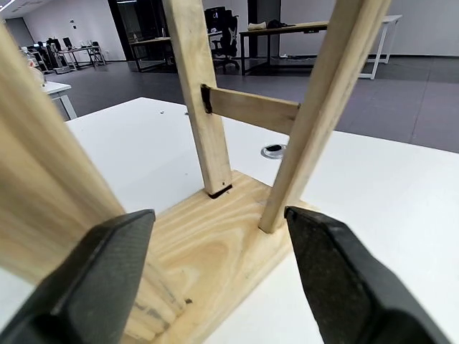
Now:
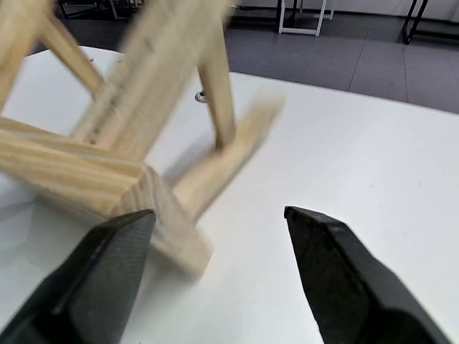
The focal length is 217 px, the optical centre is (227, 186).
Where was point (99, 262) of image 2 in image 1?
on the gripper
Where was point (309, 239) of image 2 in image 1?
on the gripper
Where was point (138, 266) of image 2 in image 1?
on the gripper
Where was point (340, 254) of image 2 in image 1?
on the gripper
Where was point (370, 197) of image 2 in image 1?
out of view
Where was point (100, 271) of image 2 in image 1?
on the gripper
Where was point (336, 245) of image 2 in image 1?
on the gripper
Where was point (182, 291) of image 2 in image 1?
out of view
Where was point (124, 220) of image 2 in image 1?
on the gripper
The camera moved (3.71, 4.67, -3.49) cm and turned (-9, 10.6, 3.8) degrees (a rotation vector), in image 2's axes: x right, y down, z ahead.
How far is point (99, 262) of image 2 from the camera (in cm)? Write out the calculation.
Match in image 1: it moves with the camera, so can't triangulate
Estimated depth ≈ 5.9 cm
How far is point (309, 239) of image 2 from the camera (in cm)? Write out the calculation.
Match in image 1: it moves with the camera, so can't triangulate
Estimated depth ≈ 7.8 cm
